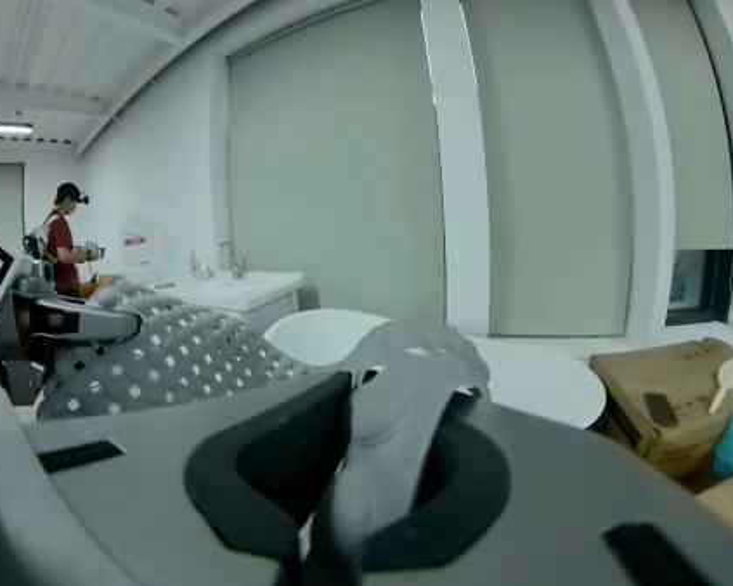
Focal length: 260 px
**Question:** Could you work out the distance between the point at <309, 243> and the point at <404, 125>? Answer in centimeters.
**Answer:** The distance of the point at <309, 243> from the point at <404, 125> is about 90.9 centimeters.

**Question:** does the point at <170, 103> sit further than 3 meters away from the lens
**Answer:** no

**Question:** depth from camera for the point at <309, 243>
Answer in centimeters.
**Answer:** Looking through the camera, the point at <309, 243> is about 161.1 centimeters away.

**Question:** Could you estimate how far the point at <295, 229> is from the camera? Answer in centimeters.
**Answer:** The point at <295, 229> sits 162.2 centimeters from the camera.

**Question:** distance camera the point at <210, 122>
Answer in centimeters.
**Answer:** The point at <210, 122> lies at roughly 149.5 centimeters from the camera.

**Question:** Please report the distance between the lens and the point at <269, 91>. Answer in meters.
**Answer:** Along the camera's viewing axis, the point at <269, 91> is 1.421 meters out.

